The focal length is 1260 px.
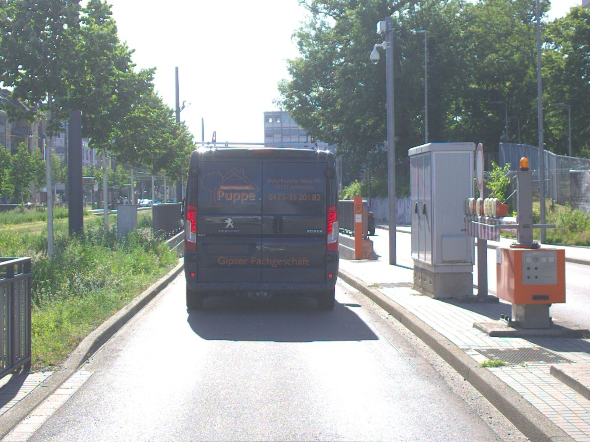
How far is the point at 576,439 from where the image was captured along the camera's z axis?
7.32 metres

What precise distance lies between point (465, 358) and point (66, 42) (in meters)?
14.6

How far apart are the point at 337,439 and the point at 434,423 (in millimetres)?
887

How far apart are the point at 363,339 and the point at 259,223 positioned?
320cm

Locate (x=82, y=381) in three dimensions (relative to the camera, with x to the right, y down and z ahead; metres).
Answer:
(-1.69, 1.27, 10.07)

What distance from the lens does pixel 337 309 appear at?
16.6 metres

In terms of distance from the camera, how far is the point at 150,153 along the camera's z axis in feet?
142

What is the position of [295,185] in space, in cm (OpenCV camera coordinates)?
(1, -44, 1588)

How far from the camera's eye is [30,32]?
2354 cm

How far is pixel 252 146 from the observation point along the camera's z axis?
15788 mm

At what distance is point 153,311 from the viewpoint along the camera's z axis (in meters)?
16.1

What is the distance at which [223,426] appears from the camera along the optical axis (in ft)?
26.7

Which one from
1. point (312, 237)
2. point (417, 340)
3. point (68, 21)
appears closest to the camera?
point (417, 340)

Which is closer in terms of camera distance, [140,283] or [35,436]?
[35,436]

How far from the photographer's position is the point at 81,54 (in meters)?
24.0

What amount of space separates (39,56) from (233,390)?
1467 centimetres

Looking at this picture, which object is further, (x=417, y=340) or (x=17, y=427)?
(x=417, y=340)

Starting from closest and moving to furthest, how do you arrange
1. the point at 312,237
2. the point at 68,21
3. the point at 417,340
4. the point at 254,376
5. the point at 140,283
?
1. the point at 254,376
2. the point at 417,340
3. the point at 312,237
4. the point at 140,283
5. the point at 68,21

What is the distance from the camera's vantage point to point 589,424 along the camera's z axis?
25.7 ft

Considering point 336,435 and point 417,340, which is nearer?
point 336,435

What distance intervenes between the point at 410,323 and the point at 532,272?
2758 mm

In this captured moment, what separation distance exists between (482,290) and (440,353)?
5615 millimetres

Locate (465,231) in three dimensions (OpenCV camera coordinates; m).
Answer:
(2.36, 0.14, 17.43)
